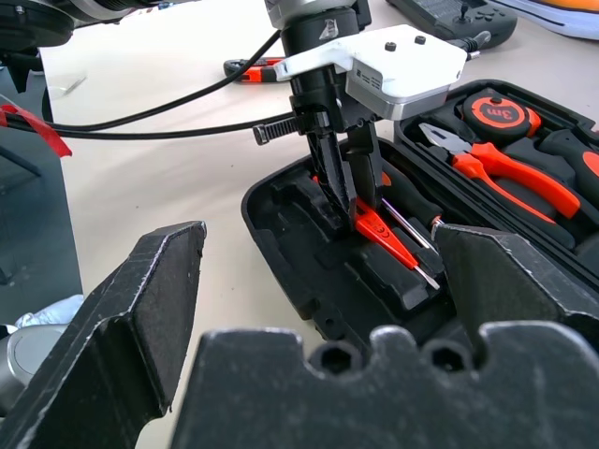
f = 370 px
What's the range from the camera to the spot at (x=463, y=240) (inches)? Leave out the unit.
3.4
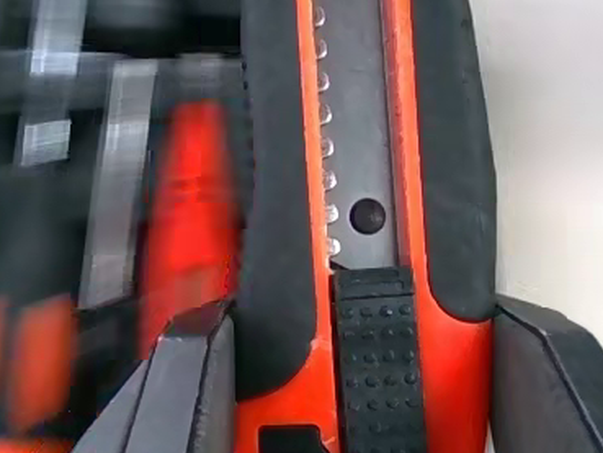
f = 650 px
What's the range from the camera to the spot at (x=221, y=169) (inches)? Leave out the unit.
6.8
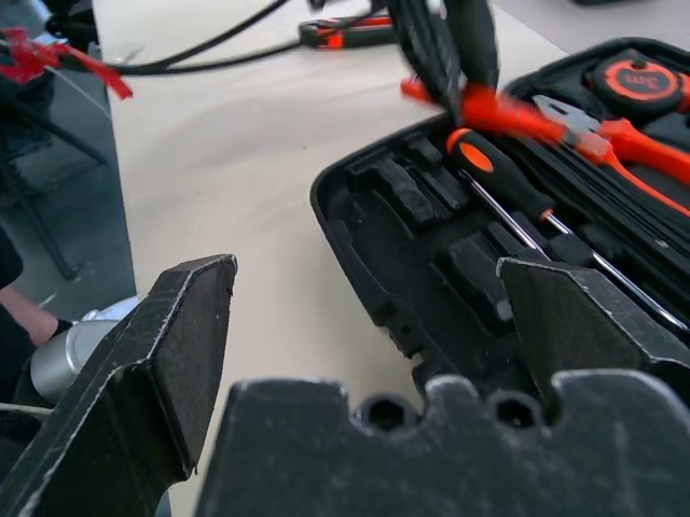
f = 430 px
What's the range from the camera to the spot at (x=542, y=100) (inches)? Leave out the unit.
11.4
